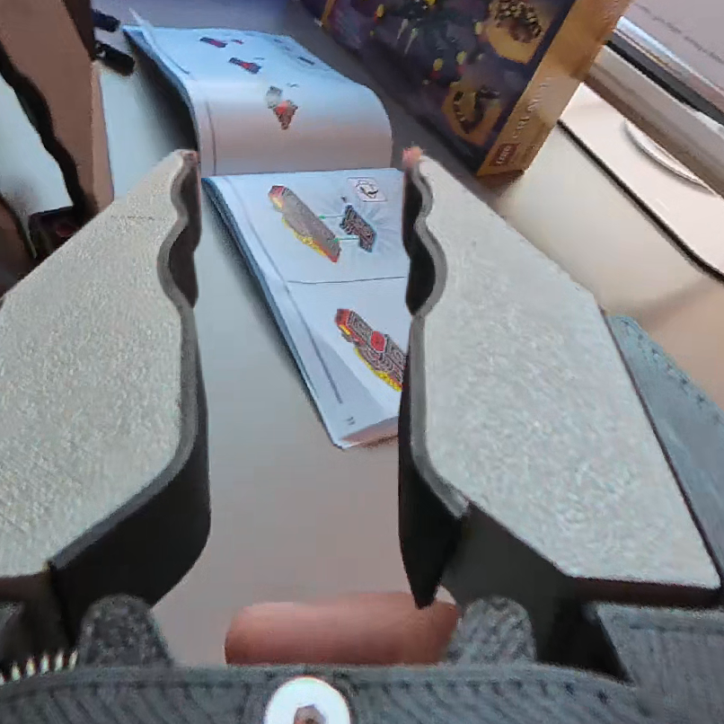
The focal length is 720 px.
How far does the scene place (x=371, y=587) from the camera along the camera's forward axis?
21.7 cm

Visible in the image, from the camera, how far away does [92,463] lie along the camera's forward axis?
0.242 ft

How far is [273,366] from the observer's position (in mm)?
251

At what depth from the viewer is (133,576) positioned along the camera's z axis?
0.073 m
